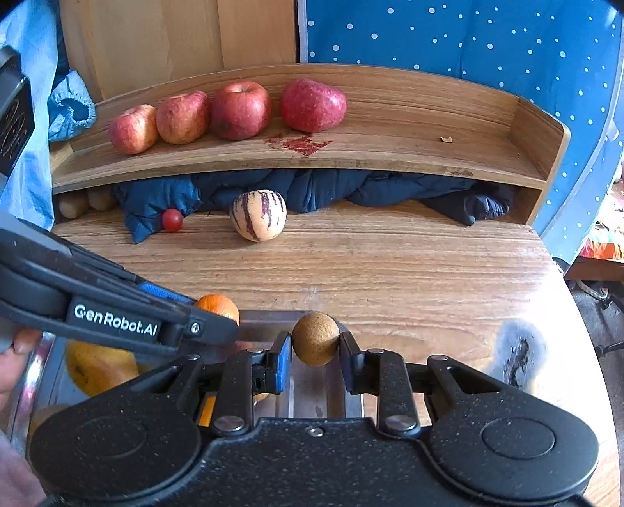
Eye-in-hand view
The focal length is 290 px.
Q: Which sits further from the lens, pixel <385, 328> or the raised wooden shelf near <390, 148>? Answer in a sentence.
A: Between the raised wooden shelf near <390, 148> and pixel <385, 328>, the object deeper in the scene is the raised wooden shelf near <390, 148>.
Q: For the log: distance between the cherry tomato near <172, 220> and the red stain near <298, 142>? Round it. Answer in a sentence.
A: From the cherry tomato near <172, 220> to the red stain near <298, 142> it is 15 centimeters.
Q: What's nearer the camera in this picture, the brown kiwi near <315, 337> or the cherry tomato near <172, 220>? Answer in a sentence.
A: Between the brown kiwi near <315, 337> and the cherry tomato near <172, 220>, the one that comes first in depth is the brown kiwi.
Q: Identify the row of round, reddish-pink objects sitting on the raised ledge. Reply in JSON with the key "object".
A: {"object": "apples"}
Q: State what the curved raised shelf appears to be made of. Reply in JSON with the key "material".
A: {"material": "wood"}
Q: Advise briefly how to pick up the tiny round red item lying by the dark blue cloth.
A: Grip it gently to avoid crushing it.
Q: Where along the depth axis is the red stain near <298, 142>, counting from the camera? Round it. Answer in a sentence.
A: The distance between the lens and the red stain near <298, 142> is 27 centimeters.
